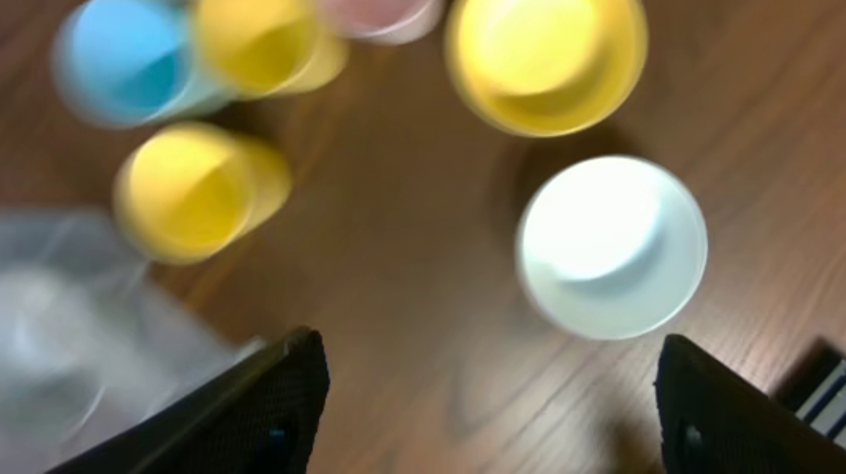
From the wrist camera, does the blue cup at (130, 75) show up left or right of the gripper?
A: right
B: left
B
Determine the axial distance between the fingertips and the blue cup at (130, 75).
A: 0.258m
B: 0.143m
C: 0.079m
A
